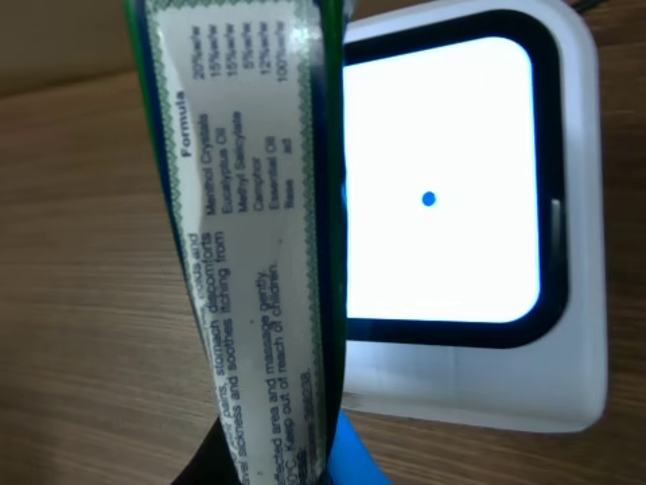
| line length the point at (510, 451) to the point at (53, 396) (centimeters) | 24.0 |
| viewer distance to the point at (86, 447) (centimeters) | 22.4 |
| distant one of the point at (510, 451), the point at (53, 396) | point at (53, 396) |
| excess range of the point at (39, 345) relative to the point at (499, 240) (centimeters) | 14.2 |
| the point at (90, 93) distance from lens (centimeters) | 31.9 |
| lens-to-point at (419, 449) distance (centimeters) | 17.3 |
